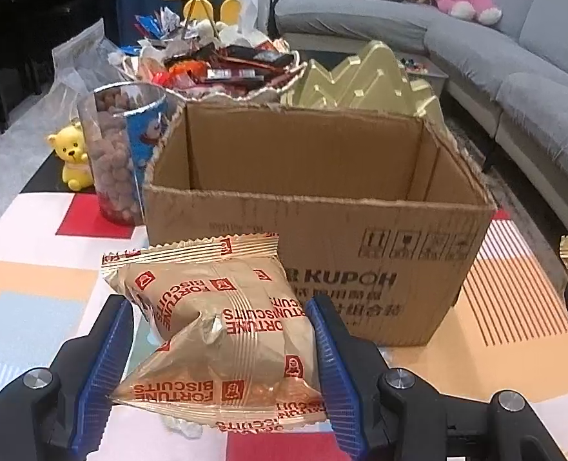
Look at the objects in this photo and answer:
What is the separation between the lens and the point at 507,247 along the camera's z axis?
44.8 centimetres

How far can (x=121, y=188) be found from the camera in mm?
396

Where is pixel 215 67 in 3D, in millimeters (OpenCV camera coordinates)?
(-89, -220, 498)

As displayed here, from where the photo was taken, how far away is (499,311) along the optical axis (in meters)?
0.368

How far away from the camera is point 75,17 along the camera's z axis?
1.572 metres

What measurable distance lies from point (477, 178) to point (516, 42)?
2058 mm

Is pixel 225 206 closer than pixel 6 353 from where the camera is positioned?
Yes

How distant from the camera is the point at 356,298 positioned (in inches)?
11.06

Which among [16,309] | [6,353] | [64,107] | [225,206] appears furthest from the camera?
[64,107]

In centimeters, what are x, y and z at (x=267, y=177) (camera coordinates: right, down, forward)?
(-1.6, -5.1, 38.1)

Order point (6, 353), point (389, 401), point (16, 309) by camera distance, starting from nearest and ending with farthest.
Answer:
point (389, 401) → point (6, 353) → point (16, 309)

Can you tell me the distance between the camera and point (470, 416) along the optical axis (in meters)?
0.073

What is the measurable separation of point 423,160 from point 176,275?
30.7 centimetres

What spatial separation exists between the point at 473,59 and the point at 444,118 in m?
0.426

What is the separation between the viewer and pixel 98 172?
38.9cm

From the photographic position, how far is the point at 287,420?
95 mm

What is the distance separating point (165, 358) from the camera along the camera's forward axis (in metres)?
0.090

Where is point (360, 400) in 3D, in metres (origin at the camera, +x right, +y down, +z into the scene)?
(0.017, 0.035, 0.077)

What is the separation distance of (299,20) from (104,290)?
1727 millimetres

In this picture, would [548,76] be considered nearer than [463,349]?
No

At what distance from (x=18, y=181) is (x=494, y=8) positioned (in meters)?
2.475

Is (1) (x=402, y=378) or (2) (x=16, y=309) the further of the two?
(2) (x=16, y=309)

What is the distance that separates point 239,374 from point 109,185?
359mm
